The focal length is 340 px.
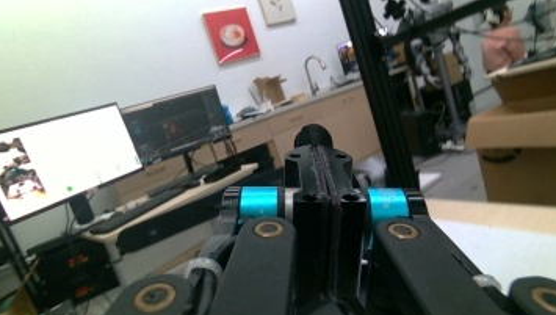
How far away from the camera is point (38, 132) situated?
4.640ft

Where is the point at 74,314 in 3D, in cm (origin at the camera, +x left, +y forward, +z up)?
(85.8, 142.7, -66.1)

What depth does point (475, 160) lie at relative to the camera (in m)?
2.604

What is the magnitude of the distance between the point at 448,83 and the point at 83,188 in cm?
312.7

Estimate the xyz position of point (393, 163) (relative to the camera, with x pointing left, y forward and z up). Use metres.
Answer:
(-0.471, 1.374, -0.026)

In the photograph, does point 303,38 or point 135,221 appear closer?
point 135,221

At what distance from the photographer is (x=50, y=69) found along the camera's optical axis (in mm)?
2600

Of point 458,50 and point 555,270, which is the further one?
point 458,50

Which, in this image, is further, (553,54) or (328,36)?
(328,36)

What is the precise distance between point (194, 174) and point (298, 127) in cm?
142.2

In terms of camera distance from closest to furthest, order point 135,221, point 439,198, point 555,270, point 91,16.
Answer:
point 555,270 < point 135,221 < point 439,198 < point 91,16

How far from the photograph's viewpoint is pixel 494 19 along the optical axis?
3.082m

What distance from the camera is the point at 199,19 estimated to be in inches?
127.26

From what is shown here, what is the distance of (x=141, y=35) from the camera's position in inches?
116.27

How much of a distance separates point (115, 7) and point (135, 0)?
185mm

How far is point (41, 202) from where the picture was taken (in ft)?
4.570

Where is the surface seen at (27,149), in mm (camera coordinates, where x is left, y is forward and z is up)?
(1015, 1381, 32)

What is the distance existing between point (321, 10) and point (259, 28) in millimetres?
899

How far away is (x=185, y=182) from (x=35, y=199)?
635mm

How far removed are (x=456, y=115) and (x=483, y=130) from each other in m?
1.970

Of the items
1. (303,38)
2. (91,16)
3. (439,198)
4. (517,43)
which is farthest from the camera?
(303,38)

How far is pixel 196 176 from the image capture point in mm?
1801

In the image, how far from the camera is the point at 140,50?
294.4cm
